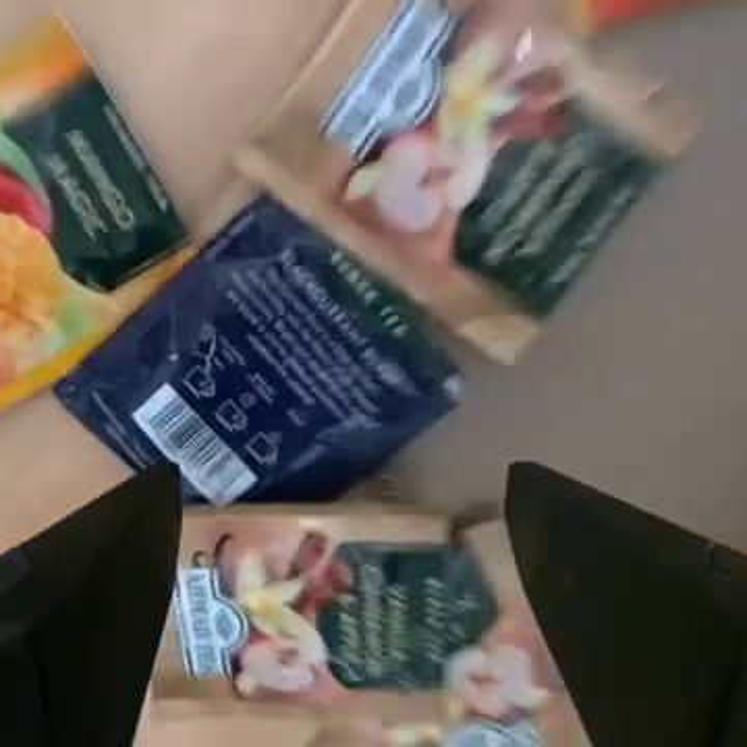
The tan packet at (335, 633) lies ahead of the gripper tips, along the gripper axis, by 3.7 cm.
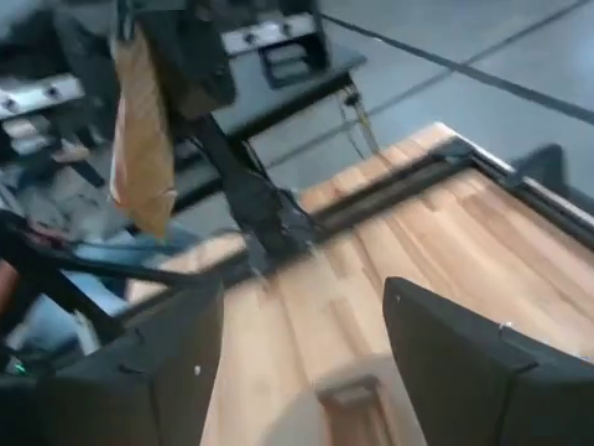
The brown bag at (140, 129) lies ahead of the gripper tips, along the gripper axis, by 6.0 cm.
